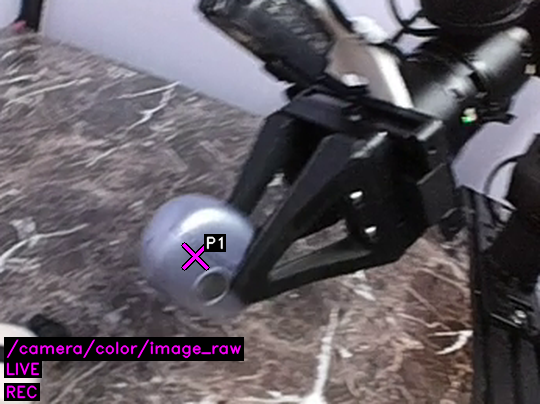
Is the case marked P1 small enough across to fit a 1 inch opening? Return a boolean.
false
